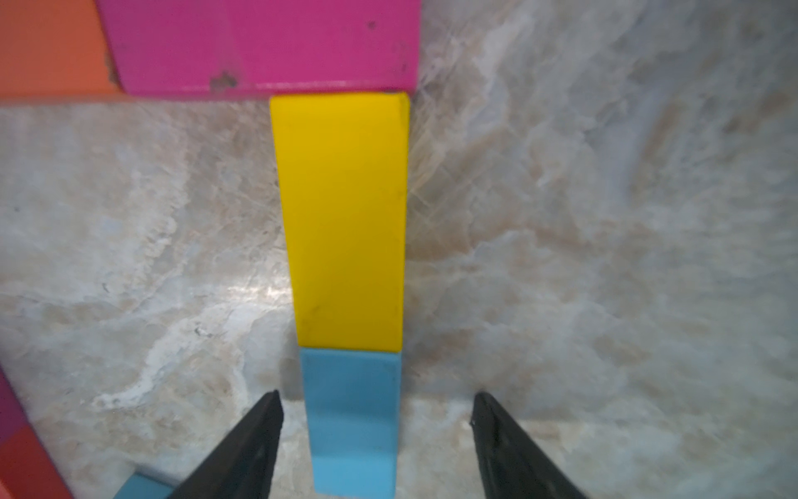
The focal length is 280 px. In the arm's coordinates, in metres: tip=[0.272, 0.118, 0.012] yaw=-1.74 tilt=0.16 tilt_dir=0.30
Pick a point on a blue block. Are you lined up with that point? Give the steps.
Blue block: pixel (352, 428)
Spot straight below the gripper: (383, 409)
Offset right in the picture ≈ -0.009 m
Offset up in the picture ≈ 0.001 m
Picture right, in the arm's axes = (cos(yaw), sin(yaw)) = (cos(-1.74), sin(-1.74)) = (-0.168, -0.986)
Picture up, in the arm's axes = (-sin(yaw), cos(yaw)) = (0.986, -0.168)
Move = offset right × picture right + offset up × picture up = -0.009 × (-0.168, -0.986) + 0.001 × (0.986, -0.168) = (0.002, 0.009) m
Goal = tip + move = (0.272, 0.118) + (0.002, 0.009) = (0.274, 0.127) m
Distance to move = √(0.002² + 0.009²) = 0.009 m
Lined up (within 0.02 m)? 0.009 < 0.02, so yes
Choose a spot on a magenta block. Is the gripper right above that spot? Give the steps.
Magenta block: pixel (259, 43)
Spot straight below the gripper: (383, 409)
Offset right in the picture ≈ -0.025 m
Offset up in the picture ≈ 0.096 m
Picture right, in the arm's axes = (cos(yaw), sin(yaw)) = (cos(-1.74), sin(-1.74)) = (-0.168, -0.986)
Picture up, in the arm's axes = (-sin(yaw), cos(yaw)) = (0.986, -0.168)
Move = offset right × picture right + offset up × picture up = -0.025 × (-0.168, -0.986) + 0.096 × (0.986, -0.168) = (0.099, 0.009) m
Goal = tip + move = (0.272, 0.118) + (0.099, 0.009) = (0.371, 0.127) m
Distance to move = √(0.099² + 0.009²) = 0.099 m
Lined up (within 0.02 m)? 0.099 ≥ 0.02, so no
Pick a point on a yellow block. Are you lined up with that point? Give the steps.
Yellow block: pixel (346, 215)
Spot straight below the gripper: (383, 409)
Offset right in the picture ≈ -0.009 m
Offset up in the picture ≈ 0.064 m
Picture right, in the arm's axes = (cos(yaw), sin(yaw)) = (cos(-1.74), sin(-1.74)) = (-0.168, -0.986)
Picture up, in the arm's axes = (-sin(yaw), cos(yaw)) = (0.986, -0.168)
Move = offset right × picture right + offset up × picture up = -0.009 × (-0.168, -0.986) + 0.064 × (0.986, -0.168) = (0.065, -0.002) m
Goal = tip + move = (0.272, 0.118) + (0.065, -0.002) = (0.337, 0.116) m
Distance to move = √(0.065² + (-0.002)²) = 0.065 m
Lined up (within 0.02 m)? 0.065 ≥ 0.02, so no
